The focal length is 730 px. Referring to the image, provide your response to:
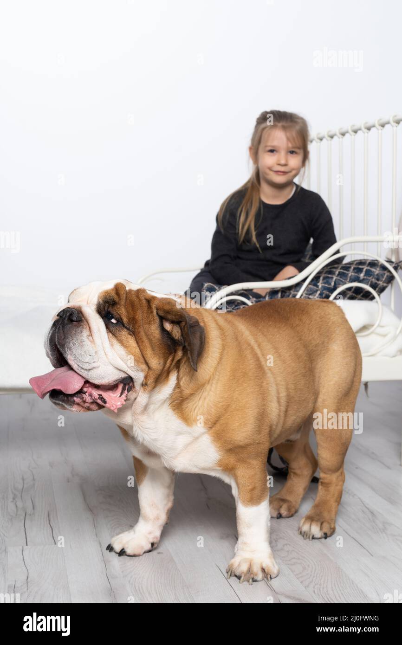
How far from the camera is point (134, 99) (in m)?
5.39

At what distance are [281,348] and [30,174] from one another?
3.72 m

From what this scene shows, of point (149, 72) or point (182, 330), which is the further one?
point (149, 72)

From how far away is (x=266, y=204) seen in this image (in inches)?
135

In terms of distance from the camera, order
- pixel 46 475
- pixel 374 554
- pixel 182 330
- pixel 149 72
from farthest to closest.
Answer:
1. pixel 149 72
2. pixel 46 475
3. pixel 374 554
4. pixel 182 330

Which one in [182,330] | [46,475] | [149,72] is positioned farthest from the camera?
[149,72]

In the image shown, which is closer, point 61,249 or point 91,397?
point 91,397

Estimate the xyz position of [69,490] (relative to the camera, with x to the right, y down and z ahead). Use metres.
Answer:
(-0.50, 0.65, 2.79)

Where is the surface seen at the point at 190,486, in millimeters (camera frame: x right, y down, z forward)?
(-42, 635, 2824)

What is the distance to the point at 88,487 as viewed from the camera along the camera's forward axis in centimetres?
282

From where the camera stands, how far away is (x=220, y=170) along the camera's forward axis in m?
5.41

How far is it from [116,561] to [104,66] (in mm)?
4105

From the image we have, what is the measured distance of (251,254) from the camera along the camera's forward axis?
338cm

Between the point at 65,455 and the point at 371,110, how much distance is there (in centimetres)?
362

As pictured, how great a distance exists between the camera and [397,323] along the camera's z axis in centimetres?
293

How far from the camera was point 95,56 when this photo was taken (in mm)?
5309

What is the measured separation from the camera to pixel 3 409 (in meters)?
4.27

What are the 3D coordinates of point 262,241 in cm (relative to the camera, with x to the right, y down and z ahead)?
(29, -38, 336)

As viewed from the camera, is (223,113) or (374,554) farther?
(223,113)

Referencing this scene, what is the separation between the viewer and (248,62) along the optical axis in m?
5.37

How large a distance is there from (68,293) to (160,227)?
1.78 metres

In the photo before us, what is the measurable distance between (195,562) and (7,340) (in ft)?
3.45

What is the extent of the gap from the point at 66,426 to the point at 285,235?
1.55m
